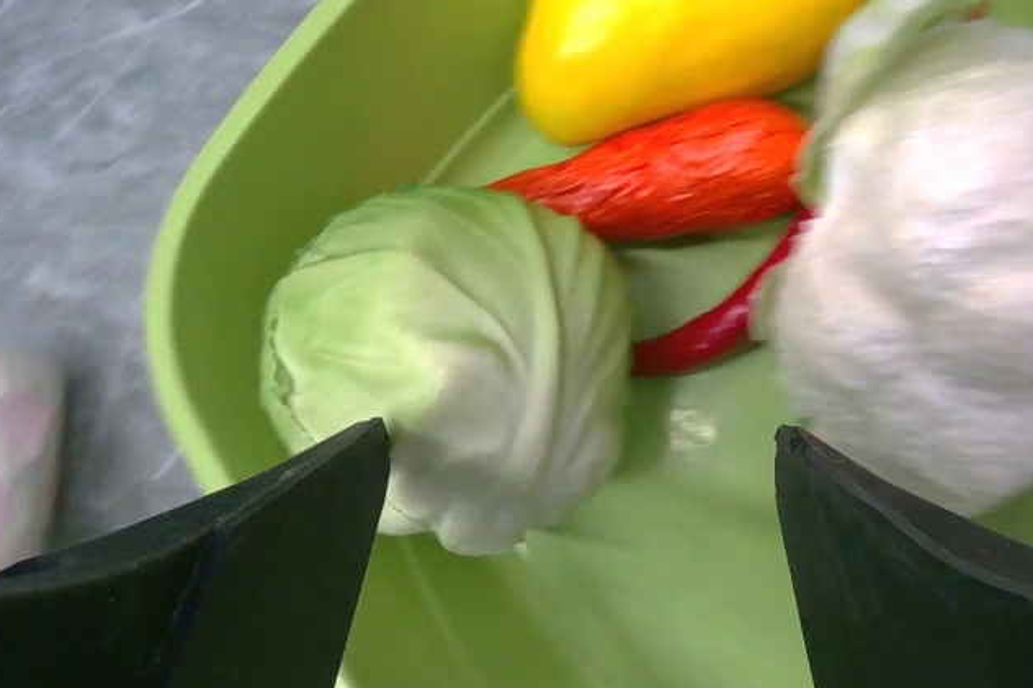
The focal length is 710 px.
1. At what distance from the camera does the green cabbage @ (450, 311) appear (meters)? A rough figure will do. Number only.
0.16
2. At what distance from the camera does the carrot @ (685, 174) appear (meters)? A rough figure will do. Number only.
0.20
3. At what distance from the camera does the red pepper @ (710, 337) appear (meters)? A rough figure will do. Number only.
0.22
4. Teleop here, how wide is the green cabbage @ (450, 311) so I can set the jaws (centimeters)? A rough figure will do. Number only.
9
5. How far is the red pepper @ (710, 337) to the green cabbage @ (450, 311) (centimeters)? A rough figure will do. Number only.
9
